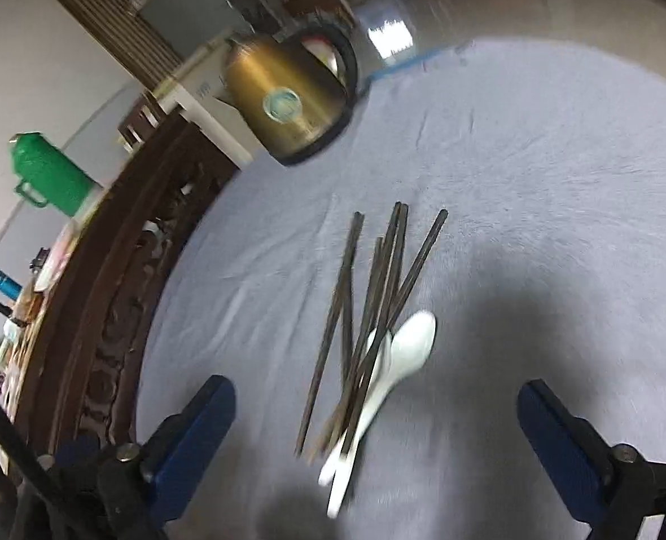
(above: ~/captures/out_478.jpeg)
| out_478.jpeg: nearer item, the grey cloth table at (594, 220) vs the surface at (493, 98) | the grey cloth table at (594, 220) |
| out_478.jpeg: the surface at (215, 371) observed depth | 0.39m |
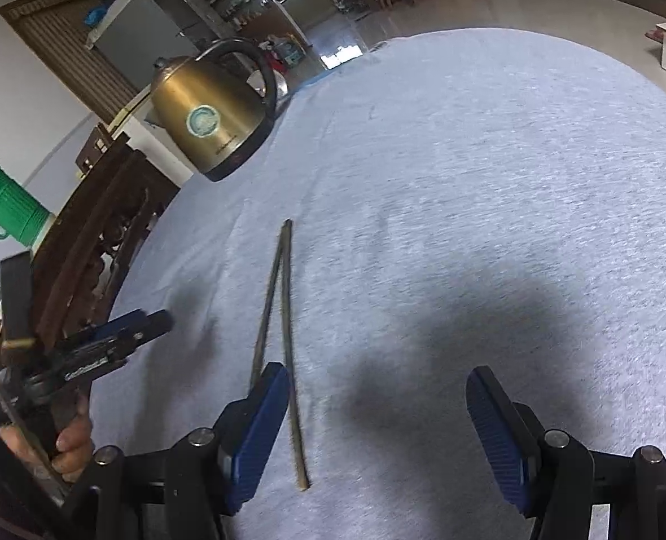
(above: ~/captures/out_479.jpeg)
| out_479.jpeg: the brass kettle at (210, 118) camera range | 0.46m |
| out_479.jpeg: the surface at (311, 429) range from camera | 0.17m |
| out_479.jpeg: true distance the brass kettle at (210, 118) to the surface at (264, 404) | 0.48m |
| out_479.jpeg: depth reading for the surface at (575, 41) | 1.15m |
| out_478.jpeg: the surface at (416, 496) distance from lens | 0.19m |
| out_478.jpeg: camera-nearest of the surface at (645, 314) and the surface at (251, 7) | the surface at (645, 314) |
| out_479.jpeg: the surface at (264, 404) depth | 0.09m |
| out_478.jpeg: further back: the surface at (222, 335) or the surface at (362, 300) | the surface at (222, 335) |
